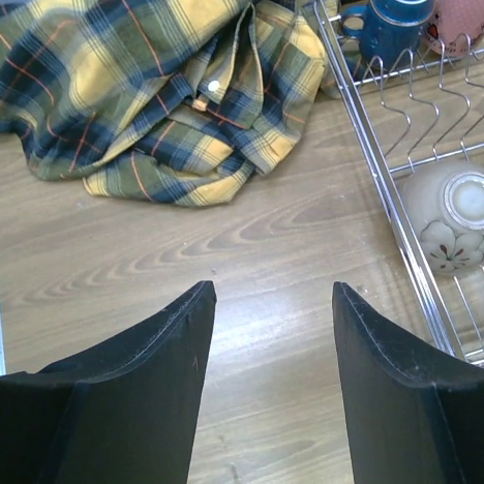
If an object at the centre and the blue cup were listed from left to right, would the blue cup be listed before or after the centre object?
Answer: after
Which side edge of the frame is the pink mug closest to: right or left?
Answer: right
Is a rightward sweep from the image centre the one that risks meeting the pink mug?
Answer: yes
If I flick the blue cup sideways toward whichever left-or-right border of the image is closest, does it go right or left?
Answer: right
